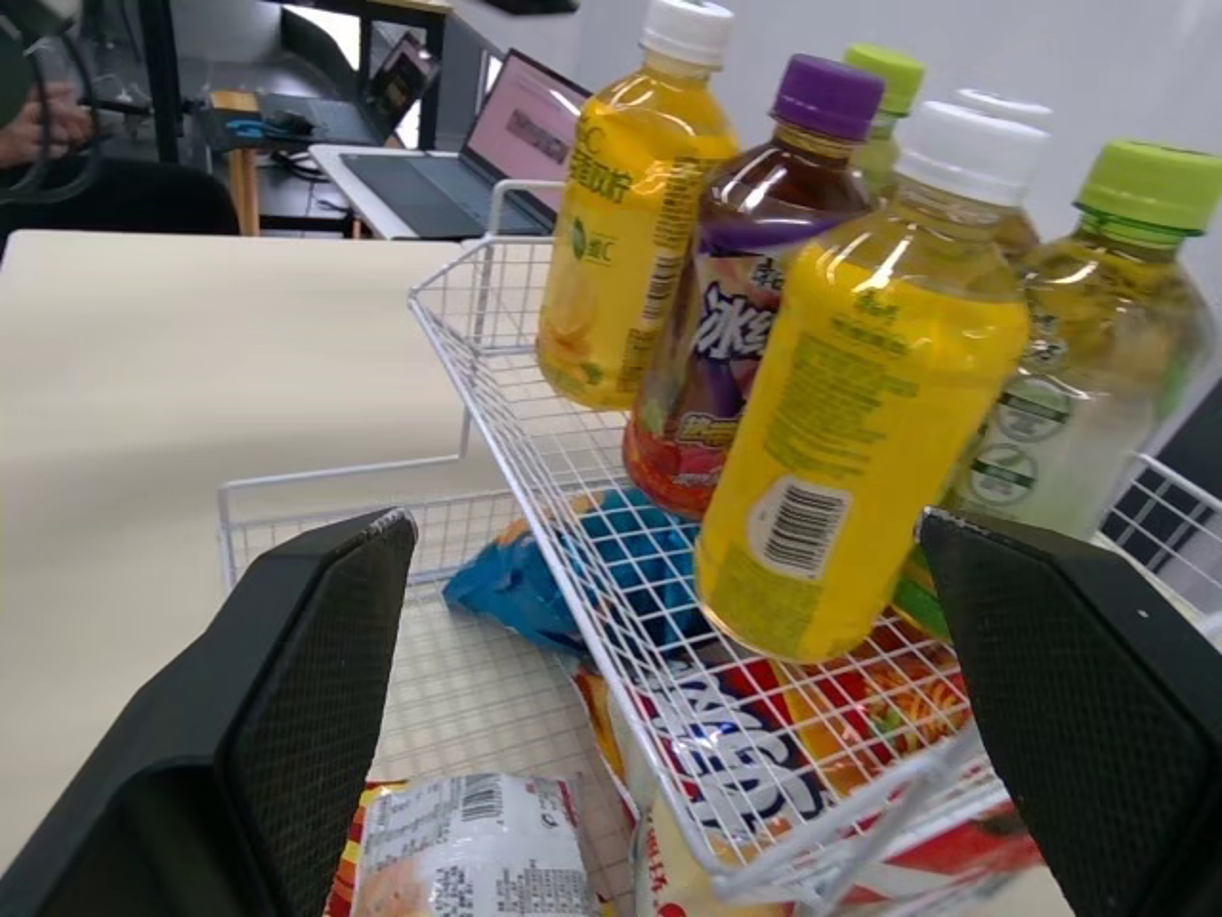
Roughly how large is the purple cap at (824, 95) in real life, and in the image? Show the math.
Real size ≈ 2.7 cm
Edges: (782, 83), (875, 111)
Apparent size = √((875 − 782)² + (111 − 83)²) = 97 px
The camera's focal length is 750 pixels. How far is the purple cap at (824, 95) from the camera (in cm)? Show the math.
Depth = focal length × real size / apparent size = 750 × 2.7 / 97 = 20.9 cm
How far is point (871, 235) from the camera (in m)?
0.17
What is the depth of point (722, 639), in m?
0.29
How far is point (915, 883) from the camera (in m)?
0.25
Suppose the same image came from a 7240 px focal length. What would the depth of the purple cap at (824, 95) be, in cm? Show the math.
Depth = focal length × real size / apparent size = 7240 × 2.7 / 97 = 201.5 cm
